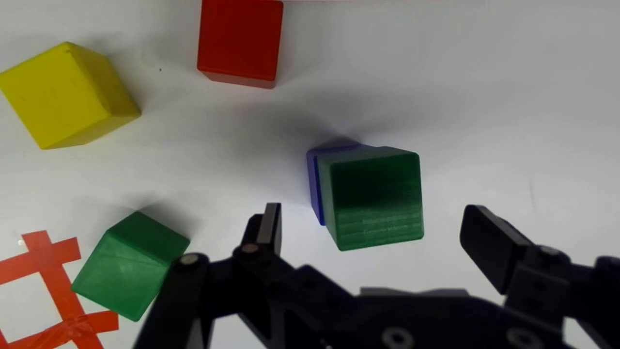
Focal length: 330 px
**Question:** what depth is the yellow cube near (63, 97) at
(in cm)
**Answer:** About 20.2 cm.

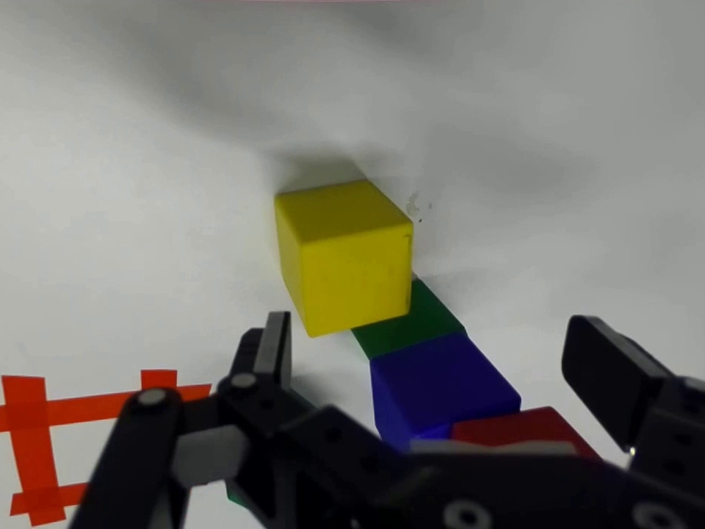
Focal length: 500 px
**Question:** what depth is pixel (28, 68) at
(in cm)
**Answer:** About 17.8 cm.

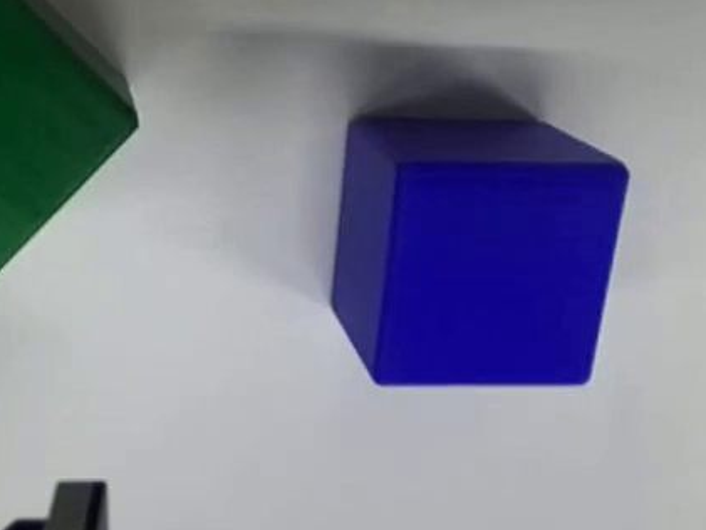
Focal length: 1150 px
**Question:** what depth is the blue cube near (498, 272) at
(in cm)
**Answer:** About 24.9 cm.

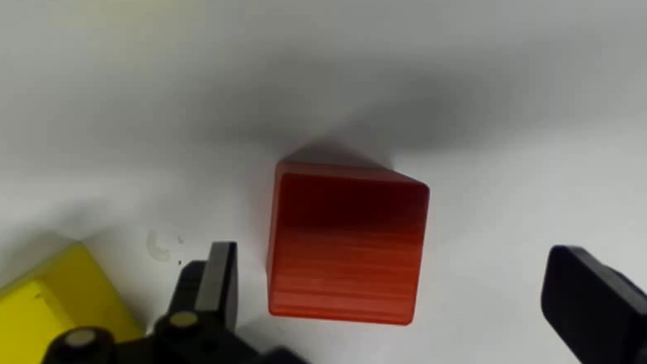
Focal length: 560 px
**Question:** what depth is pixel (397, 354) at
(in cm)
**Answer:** About 24.8 cm.

